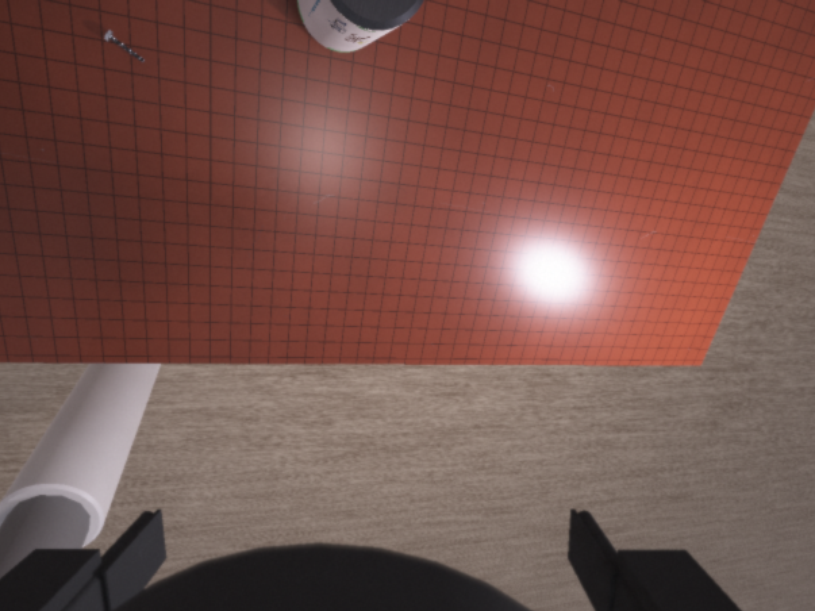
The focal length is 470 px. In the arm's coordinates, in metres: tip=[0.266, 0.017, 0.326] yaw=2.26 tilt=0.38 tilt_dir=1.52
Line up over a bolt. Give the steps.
Bolt: pixel (114, 39)
Going straight down, the gripper lands at: (284, 233)
Offset right in the image ≈ -0.102 m
Offset up in the image ≈ 0.147 m
Image right, in the arm's axes = (cos(yaw), sin(yaw)) = (cos(2.26), sin(2.26)) = (-0.636, 0.772)
Image up, in the arm's axes = (-sin(yaw), cos(yaw)) = (-0.772, -0.636)
Move = offset right × image right + offset up × image up = -0.102 × (-0.636, 0.772) + 0.147 × (-0.772, -0.636) = (-0.049, -0.172) m
New position = tip + move = (0.266, 0.017) + (-0.049, -0.172) = (0.217, -0.155) m
Distance to move = √((-0.049)² + (-0.172)²) = 0.179 m
Lined up before the move (within 0.02 m)? 0.179 ≥ 0.02, so no
